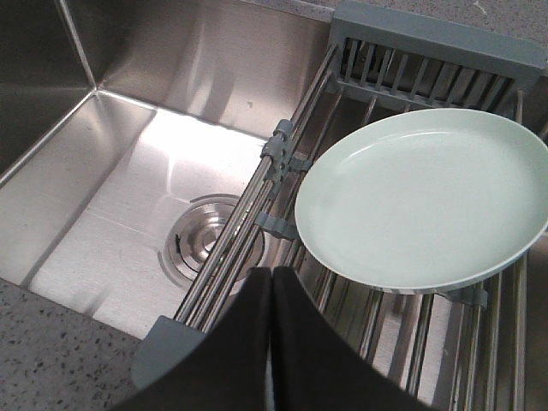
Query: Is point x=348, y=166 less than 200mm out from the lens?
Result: no
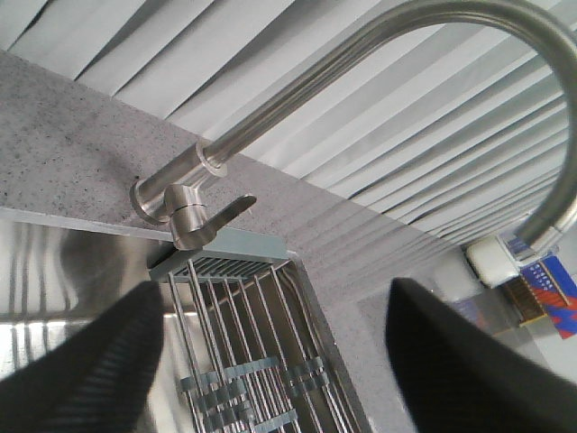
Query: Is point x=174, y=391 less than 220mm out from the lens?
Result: no
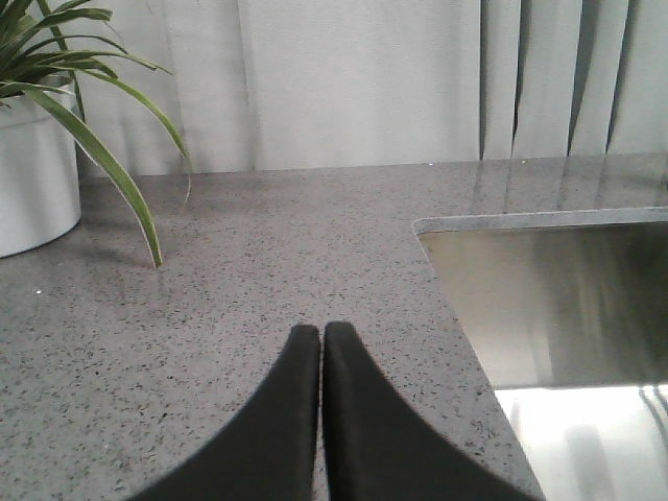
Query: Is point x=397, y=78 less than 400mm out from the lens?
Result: no
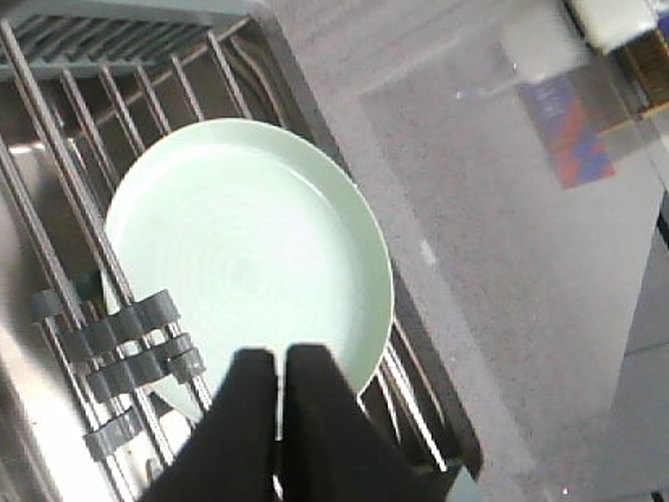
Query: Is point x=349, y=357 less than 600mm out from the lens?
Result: yes
